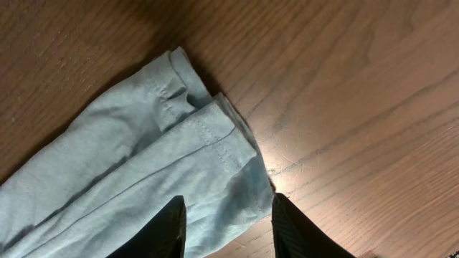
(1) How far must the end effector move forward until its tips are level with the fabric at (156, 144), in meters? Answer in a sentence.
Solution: To be level with the fabric at (156, 144), the gripper must still advance 0.067 meters.
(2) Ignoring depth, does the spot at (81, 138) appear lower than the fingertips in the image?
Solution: No.
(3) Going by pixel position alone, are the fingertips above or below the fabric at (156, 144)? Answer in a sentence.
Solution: The fingertips appear below the fabric at (156, 144) in the picture.
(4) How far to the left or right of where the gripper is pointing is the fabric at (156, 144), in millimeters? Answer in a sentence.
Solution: I need to move sideways to line up with the fabric at (156, 144), and the move is 48 millimeters to the left.
